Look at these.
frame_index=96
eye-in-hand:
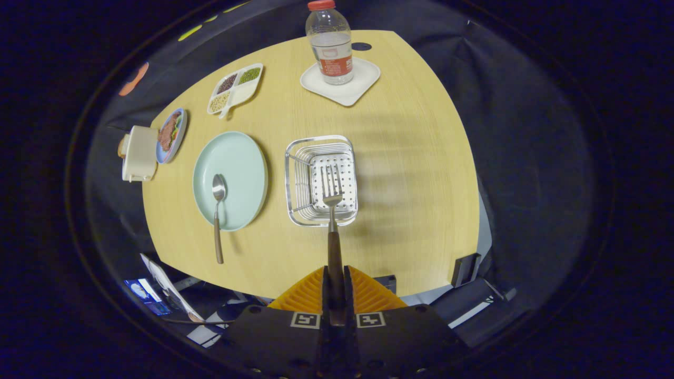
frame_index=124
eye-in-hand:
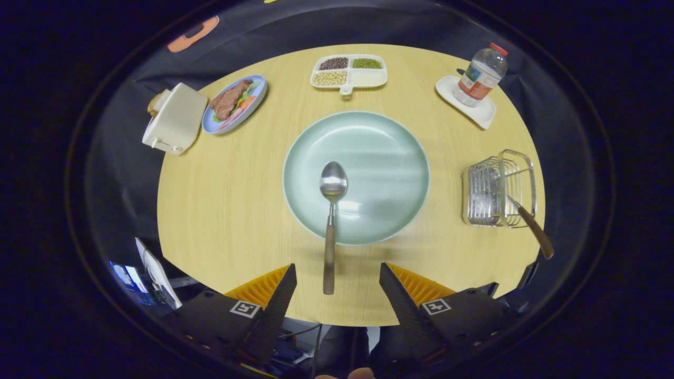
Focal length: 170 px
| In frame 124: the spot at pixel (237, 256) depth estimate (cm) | 24.1 |
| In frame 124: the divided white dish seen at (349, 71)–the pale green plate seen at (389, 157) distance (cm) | 24.4 |
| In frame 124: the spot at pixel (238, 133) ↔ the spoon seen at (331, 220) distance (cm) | 28.7 |
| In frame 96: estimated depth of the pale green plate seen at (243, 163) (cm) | 27.0 |
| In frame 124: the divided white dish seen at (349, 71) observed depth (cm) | 26.7 |
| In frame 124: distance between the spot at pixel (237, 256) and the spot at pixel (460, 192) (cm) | 39.3 |
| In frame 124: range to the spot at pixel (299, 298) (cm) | 21.7 |
